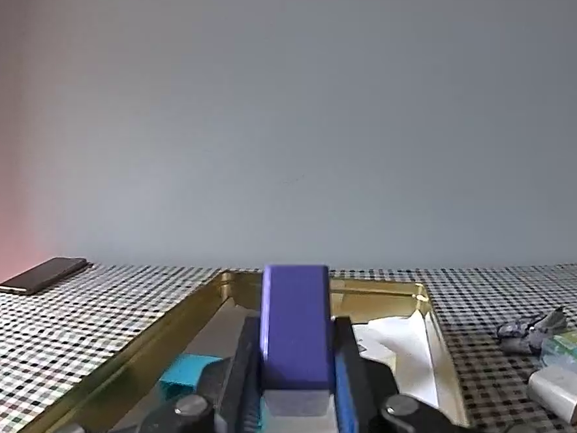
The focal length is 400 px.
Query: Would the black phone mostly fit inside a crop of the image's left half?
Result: Yes
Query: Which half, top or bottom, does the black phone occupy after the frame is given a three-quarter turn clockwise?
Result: Bottom
